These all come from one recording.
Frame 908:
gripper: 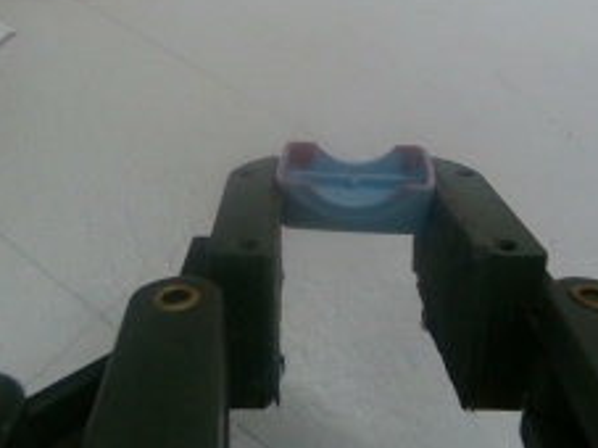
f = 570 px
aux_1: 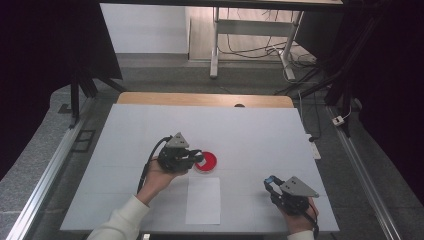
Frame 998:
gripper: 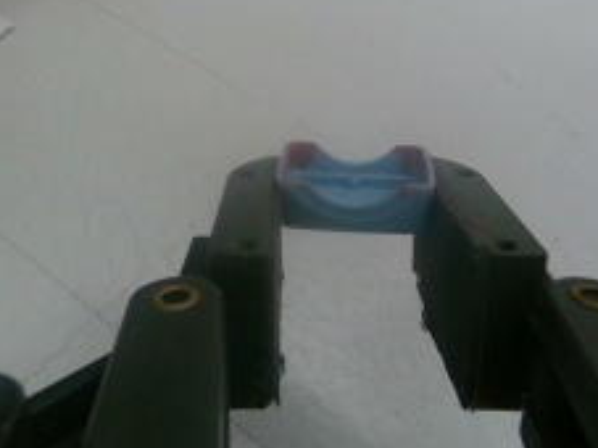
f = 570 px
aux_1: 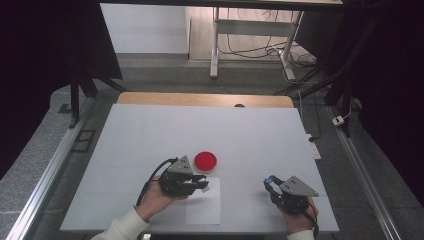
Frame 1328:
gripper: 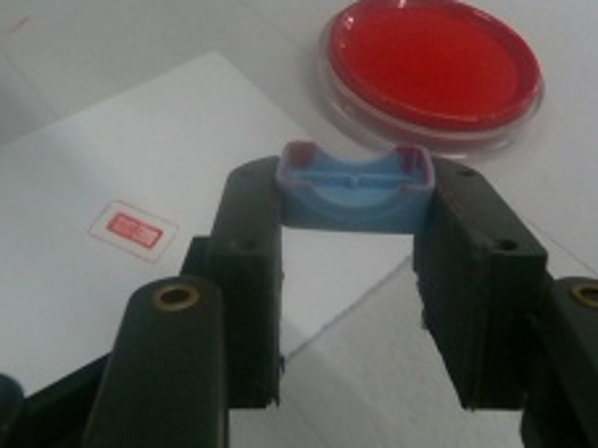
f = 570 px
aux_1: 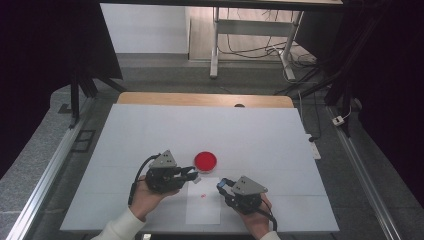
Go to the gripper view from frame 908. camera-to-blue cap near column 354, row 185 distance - 8 centimeters
